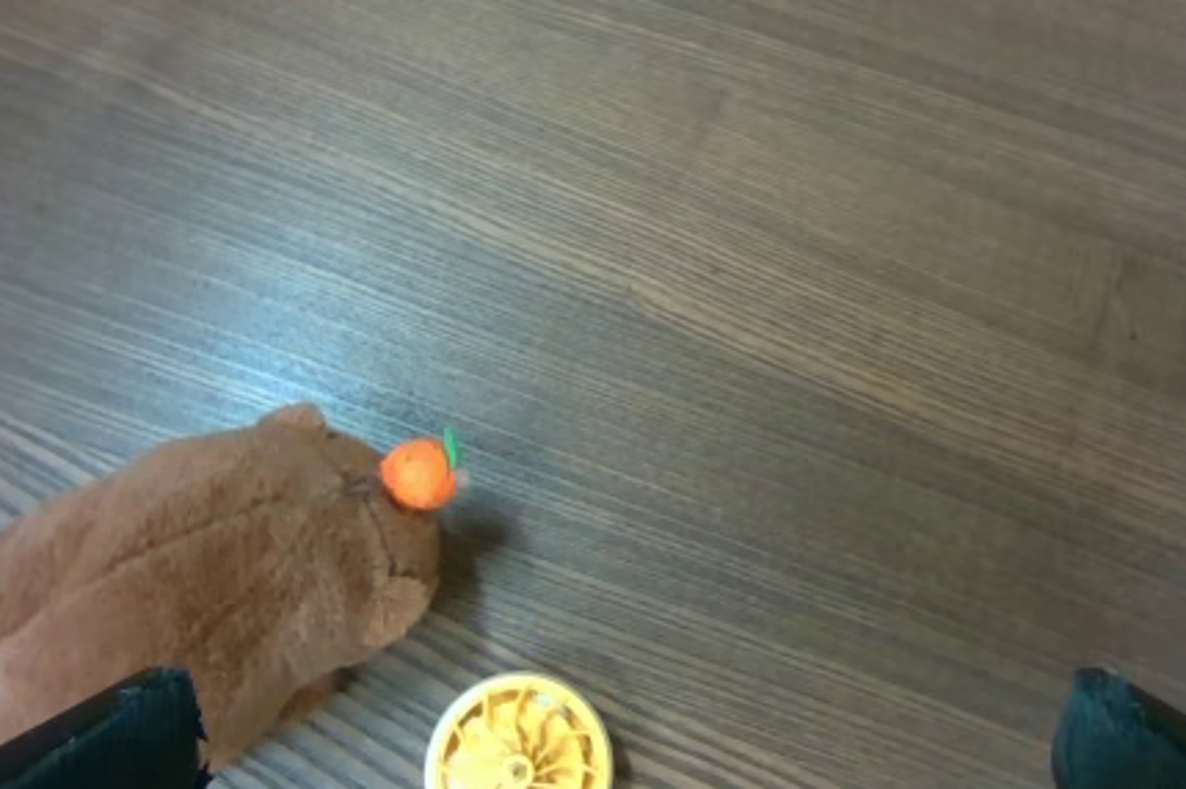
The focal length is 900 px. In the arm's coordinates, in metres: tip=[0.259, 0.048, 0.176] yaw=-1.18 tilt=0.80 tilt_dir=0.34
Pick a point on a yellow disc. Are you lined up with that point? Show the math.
Yellow disc: at (517, 768)
Going straight down, the gripper lands at: (592, 712)
Offset right in the picture ≈ -0.020 m
Offset up in the picture ≈ -0.014 m
Picture right, in the arm's axes = (cos(yaw), sin(yaw)) = (cos(-1.18), sin(-1.18)) = (0.381, -0.925)
Picture up, in the arm's axes = (-sin(yaw), cos(yaw)) = (0.925, 0.381)
Move = offset right × picture right + offset up × picture up = -0.020 × (0.381, -0.925) + (-0.014) × (0.925, 0.381) = (-0.021, 0.013) m
New position = tip + move = (0.259, 0.048) + (-0.021, 0.013) = (0.238, 0.061) m
Length of the move = √((-0.021)² + 0.013²) = 0.025 m
Lined up (within 0.02 m)? 0.025 ≥ 0.02, so no
